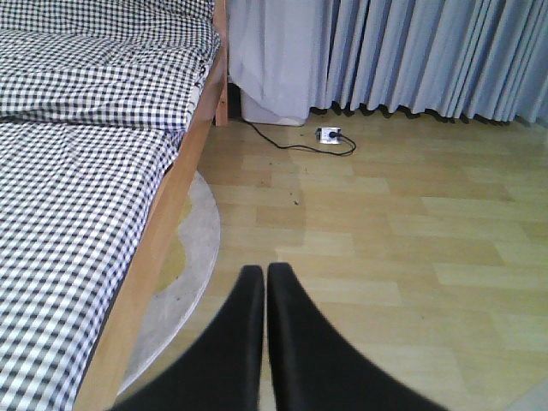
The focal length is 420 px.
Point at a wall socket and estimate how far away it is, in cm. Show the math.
Pixel: (324, 136)
Edge pixels: (316, 135), (337, 135)
Size in the image = 337 - 316 = 21 px
Physical size: about 10.7 cm
Distance = focal length * physical size / size in the image = 420 * 10.7 / 21 = 214.0 cm
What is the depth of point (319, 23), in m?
2.038
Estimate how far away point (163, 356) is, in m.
1.099
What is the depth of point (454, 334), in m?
1.208
